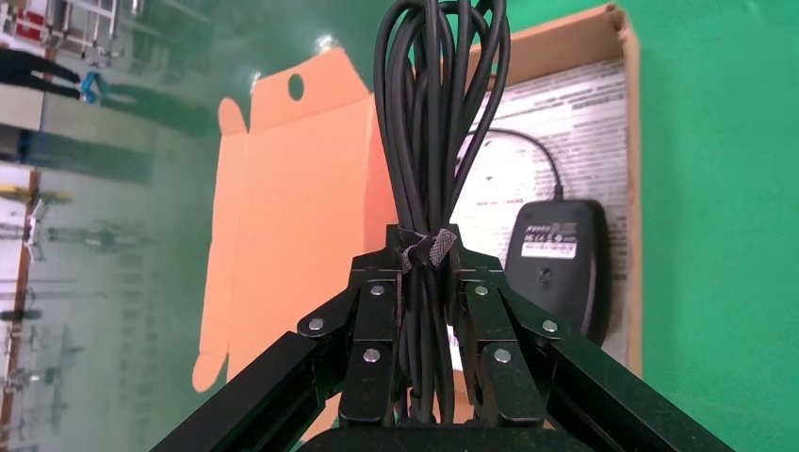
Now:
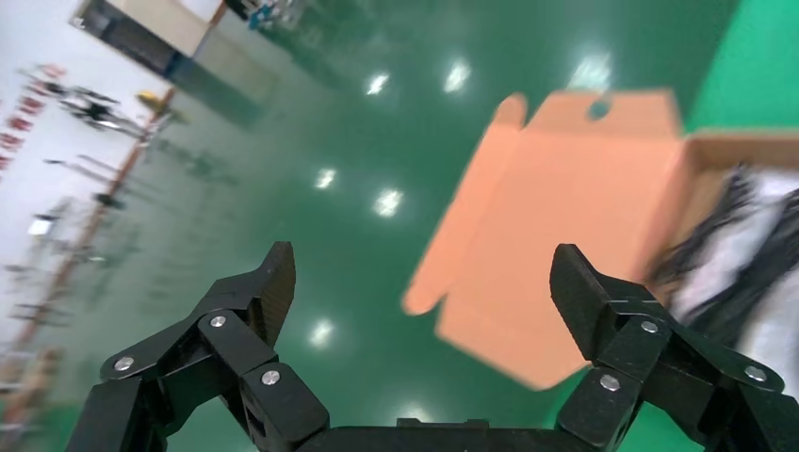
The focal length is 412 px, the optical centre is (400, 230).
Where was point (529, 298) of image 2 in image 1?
hidden
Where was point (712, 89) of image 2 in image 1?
hidden
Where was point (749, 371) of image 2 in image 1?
on the gripper
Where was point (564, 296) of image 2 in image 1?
on the gripper
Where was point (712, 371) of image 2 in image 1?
on the gripper
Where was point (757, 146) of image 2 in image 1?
hidden
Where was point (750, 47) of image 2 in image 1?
out of view
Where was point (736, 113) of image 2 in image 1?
hidden
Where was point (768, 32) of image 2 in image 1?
out of view
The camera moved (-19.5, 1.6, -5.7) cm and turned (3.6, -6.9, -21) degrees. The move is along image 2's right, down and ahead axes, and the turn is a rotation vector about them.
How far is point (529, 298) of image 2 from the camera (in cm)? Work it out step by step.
In image 1: hidden, so can't triangulate
Depth by eye: about 41.1 cm
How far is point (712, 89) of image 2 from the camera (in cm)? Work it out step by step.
In image 1: hidden, so can't triangulate
Depth by eye: about 39.1 cm
